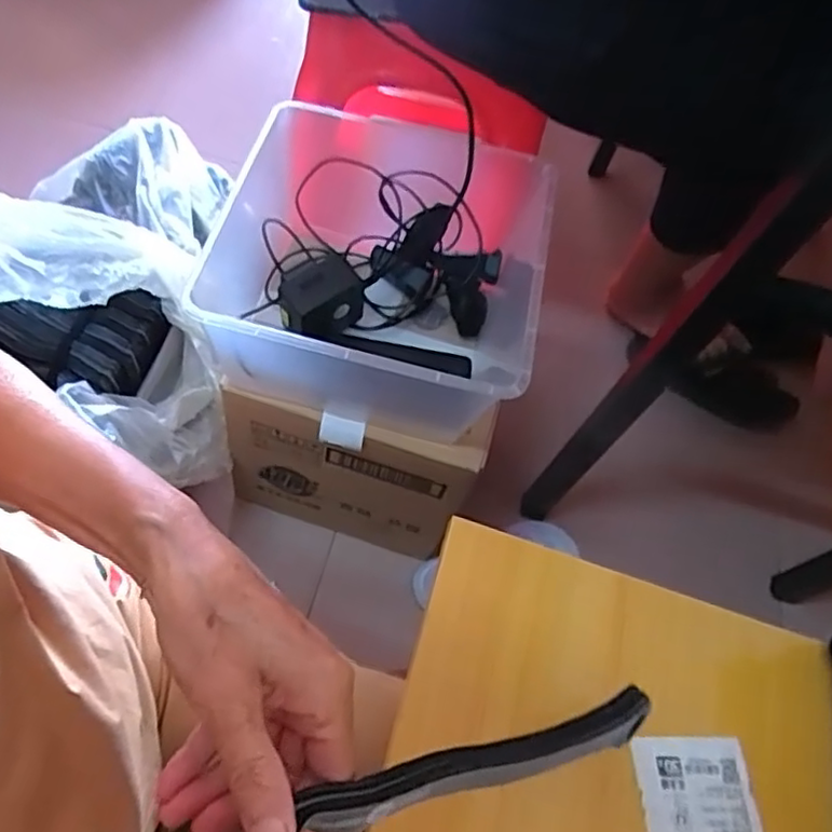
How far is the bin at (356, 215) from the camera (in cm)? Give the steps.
Endpoints: (207, 239), (539, 312)
Physical size ≈ 34.7 cm
Size in the image = √((539 - 207)² + (312 - 239)²) = 340 px
Focal length ≈ 680 px
Depth = focal length × physical size / size in the image = 680 × 34.7 / 340 = 69.4 cm
